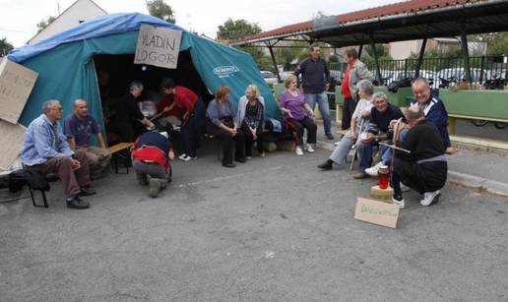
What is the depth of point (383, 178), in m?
4.602
